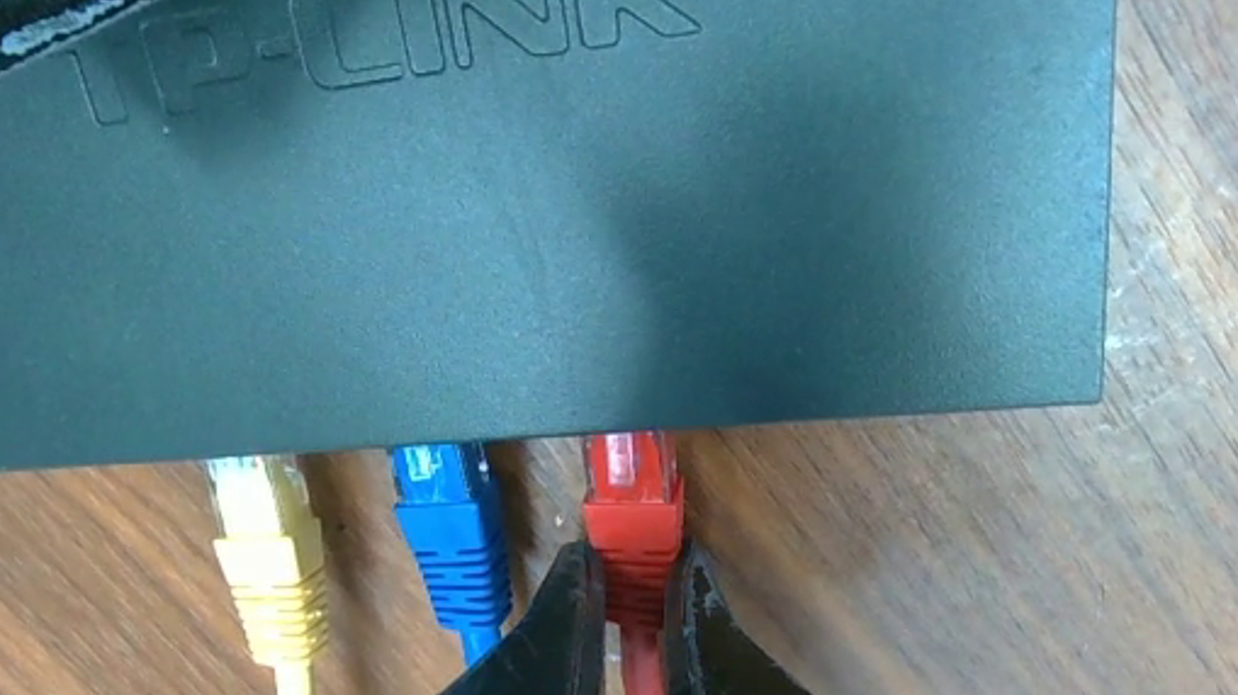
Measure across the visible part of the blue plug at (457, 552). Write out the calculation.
Real size ≈ 1.4 cm
Edge pixels: (414, 559), (508, 544)
Apparent size = √((508 - 414)² + (559 - 544)²) = 95 px
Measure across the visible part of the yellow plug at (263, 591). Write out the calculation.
Real size ≈ 1.4 cm
Edge pixels: (232, 595), (321, 585)
Apparent size = √((321 - 232)² + (595 - 585)²) = 90 px
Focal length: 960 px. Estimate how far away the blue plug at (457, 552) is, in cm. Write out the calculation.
Depth = focal length × real size / apparent size = 960 × 1.4 / 95 = 14.1 cm
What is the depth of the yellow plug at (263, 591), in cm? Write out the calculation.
Depth = focal length × real size / apparent size = 960 × 1.4 / 90 = 14.9 cm
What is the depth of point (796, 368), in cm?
11.1
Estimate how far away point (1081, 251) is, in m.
0.101
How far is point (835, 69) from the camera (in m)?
0.098
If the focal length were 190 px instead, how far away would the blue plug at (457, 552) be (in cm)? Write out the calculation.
Depth = focal length × real size / apparent size = 190 × 1.4 / 95 = 2.8 cm
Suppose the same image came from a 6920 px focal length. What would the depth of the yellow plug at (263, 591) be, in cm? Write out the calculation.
Depth = focal length × real size / apparent size = 6920 × 1.4 / 90 = 107.6 cm
